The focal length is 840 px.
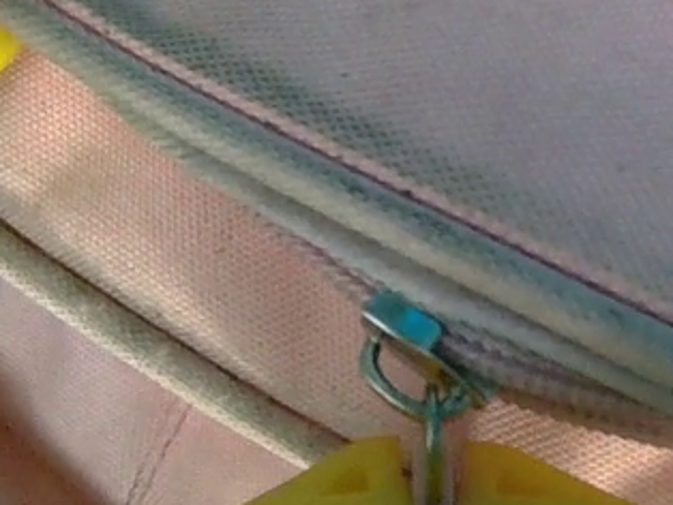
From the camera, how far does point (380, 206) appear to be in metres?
0.081

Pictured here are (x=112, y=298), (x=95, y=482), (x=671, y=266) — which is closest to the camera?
(x=671, y=266)

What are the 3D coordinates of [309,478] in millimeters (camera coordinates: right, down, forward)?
(-2, 22, 84)

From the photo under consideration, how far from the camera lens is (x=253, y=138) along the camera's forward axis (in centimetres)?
8.5

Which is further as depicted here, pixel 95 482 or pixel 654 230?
pixel 95 482

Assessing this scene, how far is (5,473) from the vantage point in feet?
0.446

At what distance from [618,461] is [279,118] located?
2.10 inches

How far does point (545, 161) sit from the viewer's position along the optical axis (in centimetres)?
7.9

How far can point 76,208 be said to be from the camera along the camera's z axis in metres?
0.113

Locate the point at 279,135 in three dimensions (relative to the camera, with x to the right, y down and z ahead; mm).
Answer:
(-6, -12, 85)

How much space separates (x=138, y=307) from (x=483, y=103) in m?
0.056

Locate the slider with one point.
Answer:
(408, 330)

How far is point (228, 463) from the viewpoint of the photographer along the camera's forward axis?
12.6 centimetres

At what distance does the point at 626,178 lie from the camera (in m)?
0.077

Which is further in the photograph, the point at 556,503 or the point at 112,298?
the point at 112,298

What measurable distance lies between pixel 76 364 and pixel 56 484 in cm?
2.0

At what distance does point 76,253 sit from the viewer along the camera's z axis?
115 millimetres
